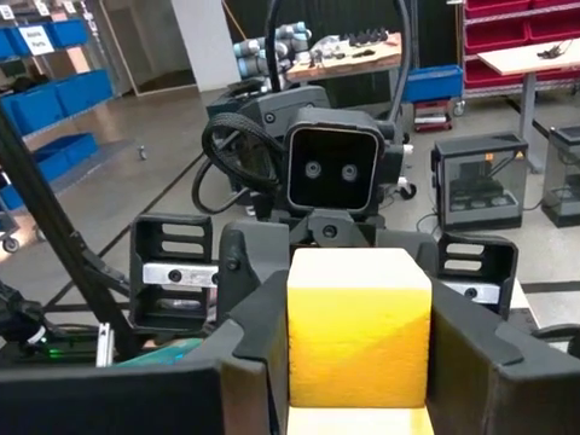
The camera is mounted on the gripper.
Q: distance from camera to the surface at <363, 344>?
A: Roughly 8 cm.
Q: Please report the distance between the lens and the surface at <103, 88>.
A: Approximately 420 cm.
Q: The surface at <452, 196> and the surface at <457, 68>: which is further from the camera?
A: The more distant is the surface at <457, 68>.
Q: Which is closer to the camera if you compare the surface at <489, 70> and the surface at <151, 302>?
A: The closer one is the surface at <151, 302>.
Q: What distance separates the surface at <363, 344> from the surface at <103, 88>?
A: Roughly 475 cm in a straight line.
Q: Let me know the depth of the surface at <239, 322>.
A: The surface at <239, 322> sits about 7 cm away.
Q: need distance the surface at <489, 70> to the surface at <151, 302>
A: Close to 432 cm.
